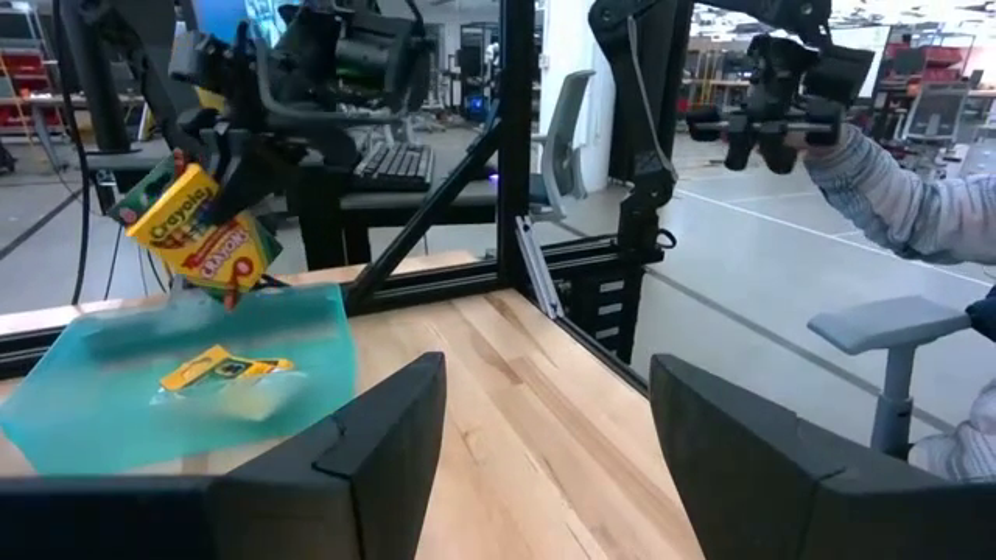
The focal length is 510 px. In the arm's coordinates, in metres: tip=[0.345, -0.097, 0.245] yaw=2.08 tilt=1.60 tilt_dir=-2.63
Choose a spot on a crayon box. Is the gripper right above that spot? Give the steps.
Crayon box: at (204, 226)
Going straight down, the gripper lands: below the picture
Offset right in the picture ~ -0.255 m
Offset up in the picture ~ 0.304 m
Picture right, in the arm's axes = (cos(yaw), sin(yaw)) = (cos(2.08), sin(2.08)) = (-0.487, 0.873)
Picture up, in the arm's axes = (-sin(yaw), cos(yaw)) = (-0.873, -0.487)
Move = offset right * picture right + offset up * picture up = -0.255 * (-0.487, 0.873) + 0.304 * (-0.873, -0.487) = (-0.141, -0.371) m
New position = tip + move = (0.345, -0.097) + (-0.141, -0.371) = (0.204, -0.468) m
Length of the move = sqrt((-0.141)**2 + (-0.371)**2) = 0.397 m
Lined up (within 0.02 m)? 0.397 >= 0.02, so no
